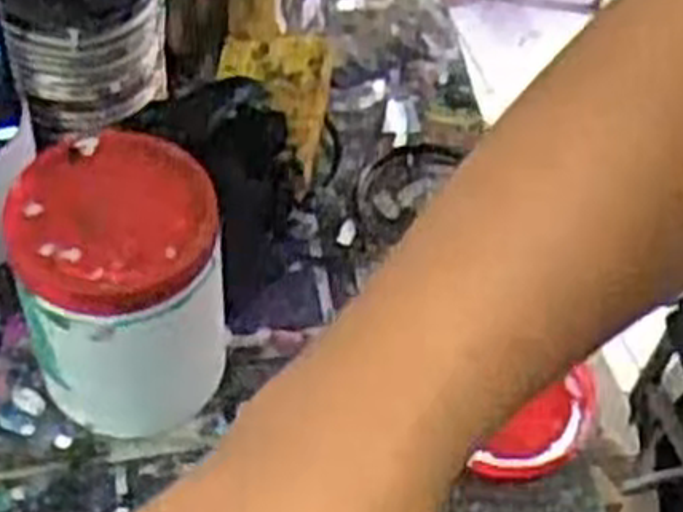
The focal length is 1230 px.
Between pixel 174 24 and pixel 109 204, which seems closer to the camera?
pixel 109 204

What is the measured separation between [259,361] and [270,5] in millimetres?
245

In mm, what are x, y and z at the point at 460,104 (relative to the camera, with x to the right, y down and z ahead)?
(85, -108, 871)

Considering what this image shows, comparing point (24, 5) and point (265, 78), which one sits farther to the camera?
point (265, 78)

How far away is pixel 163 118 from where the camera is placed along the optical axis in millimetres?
745

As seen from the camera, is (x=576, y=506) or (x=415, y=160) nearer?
(x=576, y=506)

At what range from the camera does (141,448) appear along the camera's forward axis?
26.63 inches

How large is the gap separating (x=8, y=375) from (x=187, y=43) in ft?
0.918

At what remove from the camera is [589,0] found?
2257 millimetres

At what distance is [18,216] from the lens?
0.587 metres

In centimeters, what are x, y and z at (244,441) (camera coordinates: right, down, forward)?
(-2.2, 4.2, 28.1)

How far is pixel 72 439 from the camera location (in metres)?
0.681

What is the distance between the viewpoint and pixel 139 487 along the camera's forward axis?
2.217 feet

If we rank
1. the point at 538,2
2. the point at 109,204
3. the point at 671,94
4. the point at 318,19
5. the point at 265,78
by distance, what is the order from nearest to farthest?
the point at 671,94
the point at 109,204
the point at 265,78
the point at 318,19
the point at 538,2

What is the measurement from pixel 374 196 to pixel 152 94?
161mm

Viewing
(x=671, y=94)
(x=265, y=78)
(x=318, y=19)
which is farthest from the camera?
(x=318, y=19)

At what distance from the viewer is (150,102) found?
2.480ft

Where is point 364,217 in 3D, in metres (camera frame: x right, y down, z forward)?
(0.015, -0.025, 0.799)

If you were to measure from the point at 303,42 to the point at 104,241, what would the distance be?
0.888 ft

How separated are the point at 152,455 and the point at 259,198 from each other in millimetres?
173

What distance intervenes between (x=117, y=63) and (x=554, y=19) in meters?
1.564

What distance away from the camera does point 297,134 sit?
75.6cm

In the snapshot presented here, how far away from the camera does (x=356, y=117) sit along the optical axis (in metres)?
0.852
